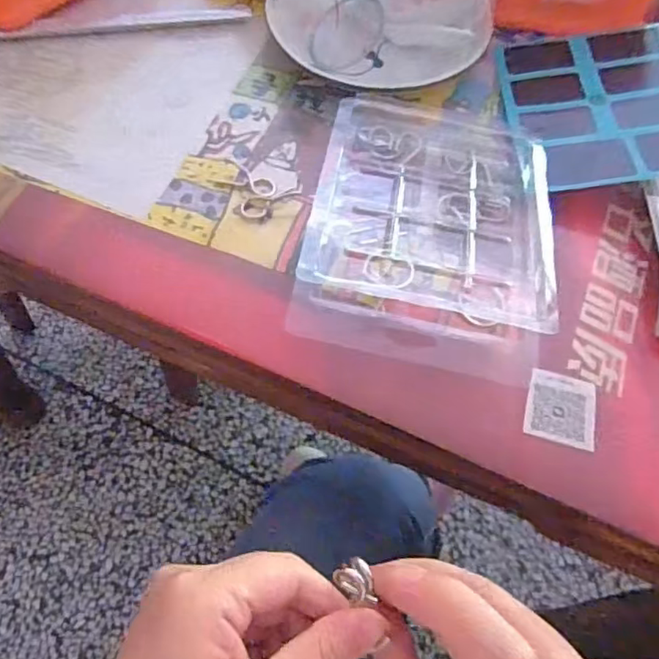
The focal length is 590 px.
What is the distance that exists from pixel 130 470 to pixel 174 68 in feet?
2.469

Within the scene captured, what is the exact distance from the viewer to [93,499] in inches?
37.32

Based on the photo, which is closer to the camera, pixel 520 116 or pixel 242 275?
pixel 242 275

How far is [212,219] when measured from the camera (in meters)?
0.360

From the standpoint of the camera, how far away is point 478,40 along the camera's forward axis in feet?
1.404

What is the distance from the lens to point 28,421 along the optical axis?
0.978 m

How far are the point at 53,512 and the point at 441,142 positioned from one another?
868 mm

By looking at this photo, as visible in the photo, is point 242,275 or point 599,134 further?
point 599,134

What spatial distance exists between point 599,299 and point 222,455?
0.773 metres

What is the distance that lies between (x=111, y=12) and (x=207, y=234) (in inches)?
8.72

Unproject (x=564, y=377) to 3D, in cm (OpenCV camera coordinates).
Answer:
(12.0, 2.7, 34.4)

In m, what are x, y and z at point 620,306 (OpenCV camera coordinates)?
(0.159, -0.012, 0.372)

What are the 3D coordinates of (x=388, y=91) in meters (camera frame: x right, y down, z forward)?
(0.034, -0.168, 0.437)

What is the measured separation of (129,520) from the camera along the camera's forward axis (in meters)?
0.947

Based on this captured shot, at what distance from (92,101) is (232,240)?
6.10 inches

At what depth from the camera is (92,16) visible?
1.413 ft

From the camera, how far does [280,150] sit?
15.48 inches

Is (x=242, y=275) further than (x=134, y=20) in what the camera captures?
No

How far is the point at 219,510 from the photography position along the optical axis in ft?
3.208

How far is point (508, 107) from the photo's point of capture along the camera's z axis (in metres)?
0.435

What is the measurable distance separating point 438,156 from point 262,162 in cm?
11.2
